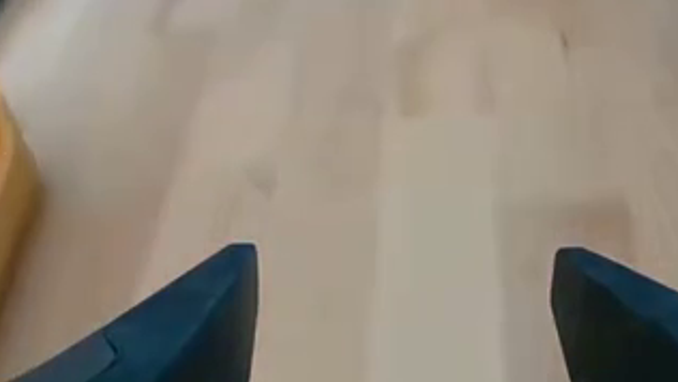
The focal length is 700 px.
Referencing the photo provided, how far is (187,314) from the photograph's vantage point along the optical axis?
0.264 feet

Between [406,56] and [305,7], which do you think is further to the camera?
[305,7]

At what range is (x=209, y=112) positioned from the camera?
0.335 m

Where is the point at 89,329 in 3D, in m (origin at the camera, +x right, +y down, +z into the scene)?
(-0.096, 0.053, 0.270)

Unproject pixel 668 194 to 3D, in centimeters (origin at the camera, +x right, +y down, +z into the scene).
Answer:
(12.3, 0.1, 25.8)

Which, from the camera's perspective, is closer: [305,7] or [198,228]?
[198,228]

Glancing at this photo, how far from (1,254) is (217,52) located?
0.148 meters

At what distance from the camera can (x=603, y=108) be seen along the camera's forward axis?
29.0 centimetres

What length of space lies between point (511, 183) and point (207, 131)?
0.142 meters

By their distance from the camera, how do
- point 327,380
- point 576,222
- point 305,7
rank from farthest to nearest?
point 305,7
point 576,222
point 327,380

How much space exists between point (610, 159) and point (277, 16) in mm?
192

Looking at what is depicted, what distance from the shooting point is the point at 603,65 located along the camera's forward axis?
306 millimetres

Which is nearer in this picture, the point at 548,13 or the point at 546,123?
the point at 546,123

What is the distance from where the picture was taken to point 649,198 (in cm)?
25.8

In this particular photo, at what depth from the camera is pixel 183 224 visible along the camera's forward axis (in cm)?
29.4

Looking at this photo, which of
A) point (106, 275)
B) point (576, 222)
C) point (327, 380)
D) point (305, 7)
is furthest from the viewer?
point (305, 7)

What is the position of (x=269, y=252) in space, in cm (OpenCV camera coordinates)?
(-2.7, 2.4, 27.6)

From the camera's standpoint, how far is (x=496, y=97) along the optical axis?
1.002 ft

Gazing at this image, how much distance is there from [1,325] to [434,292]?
0.563ft

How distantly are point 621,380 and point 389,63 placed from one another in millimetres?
261

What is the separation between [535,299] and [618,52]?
13.3 centimetres

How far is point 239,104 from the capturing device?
1.097 ft

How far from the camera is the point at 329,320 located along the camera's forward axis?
0.829ft
